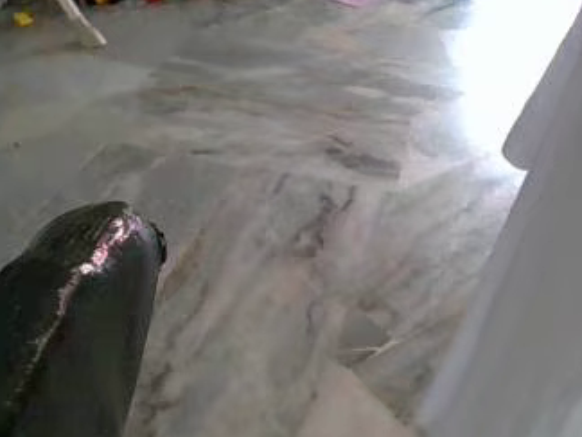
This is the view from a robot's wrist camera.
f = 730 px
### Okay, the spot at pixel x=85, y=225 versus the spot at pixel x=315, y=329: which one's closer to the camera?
Pretty sure it's the spot at pixel x=85, y=225.

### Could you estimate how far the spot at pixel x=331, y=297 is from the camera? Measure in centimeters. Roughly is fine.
Approximately 123 centimetres.

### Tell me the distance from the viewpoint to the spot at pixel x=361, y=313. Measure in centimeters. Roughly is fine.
121 centimetres from the camera.

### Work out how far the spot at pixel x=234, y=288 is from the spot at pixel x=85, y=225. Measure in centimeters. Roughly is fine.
Somewhere around 117 centimetres.

